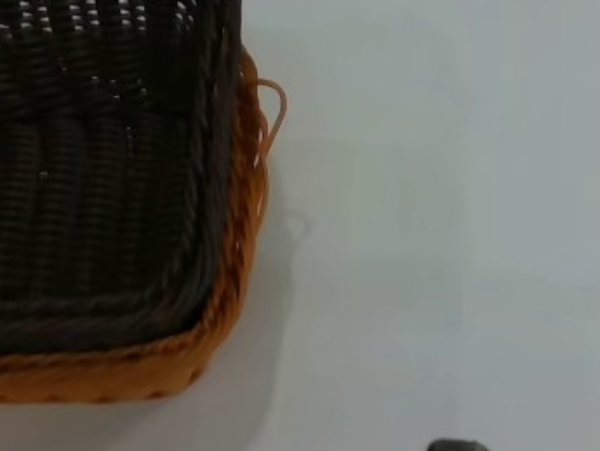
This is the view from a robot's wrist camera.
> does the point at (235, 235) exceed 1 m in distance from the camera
no
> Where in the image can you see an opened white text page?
I can't answer that: there isn't an opened white text page in the photo.
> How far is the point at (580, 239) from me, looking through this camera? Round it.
Maybe 0.53 m.
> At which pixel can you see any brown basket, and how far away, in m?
(65, 373), 0.42 m
